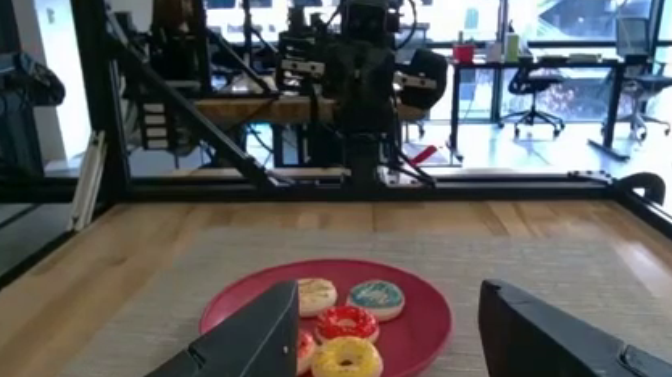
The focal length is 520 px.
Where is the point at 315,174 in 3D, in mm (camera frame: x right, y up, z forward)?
(-32, 20, 829)

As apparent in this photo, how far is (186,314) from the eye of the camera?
0.467m

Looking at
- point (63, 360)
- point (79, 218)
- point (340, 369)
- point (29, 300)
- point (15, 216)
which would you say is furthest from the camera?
point (15, 216)

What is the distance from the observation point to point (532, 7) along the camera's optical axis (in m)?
4.178

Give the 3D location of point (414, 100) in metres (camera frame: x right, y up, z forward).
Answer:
(0.089, 0.098, 0.597)

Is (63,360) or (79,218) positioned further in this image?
(79,218)

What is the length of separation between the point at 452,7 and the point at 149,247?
4.178 metres

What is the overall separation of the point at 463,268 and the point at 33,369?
15.62 inches

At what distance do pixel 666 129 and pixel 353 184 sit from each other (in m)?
4.222

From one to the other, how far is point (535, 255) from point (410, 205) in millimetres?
217

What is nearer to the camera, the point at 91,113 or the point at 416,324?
the point at 416,324

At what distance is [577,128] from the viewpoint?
4.254 meters

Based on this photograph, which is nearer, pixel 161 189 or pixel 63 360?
pixel 63 360

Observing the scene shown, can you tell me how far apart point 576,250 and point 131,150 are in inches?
24.32

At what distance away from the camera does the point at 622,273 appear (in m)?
0.522

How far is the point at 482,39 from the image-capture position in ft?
14.148

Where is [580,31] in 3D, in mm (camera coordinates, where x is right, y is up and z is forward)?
(1929, 1234, 4133)

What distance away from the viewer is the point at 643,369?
0.065 meters

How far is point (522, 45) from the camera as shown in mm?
4193

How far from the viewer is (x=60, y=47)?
3.582m

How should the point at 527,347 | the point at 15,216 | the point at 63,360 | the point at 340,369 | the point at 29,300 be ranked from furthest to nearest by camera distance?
the point at 15,216
the point at 29,300
the point at 63,360
the point at 340,369
the point at 527,347

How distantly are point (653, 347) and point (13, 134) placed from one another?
89.1 centimetres

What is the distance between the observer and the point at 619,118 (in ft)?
13.726
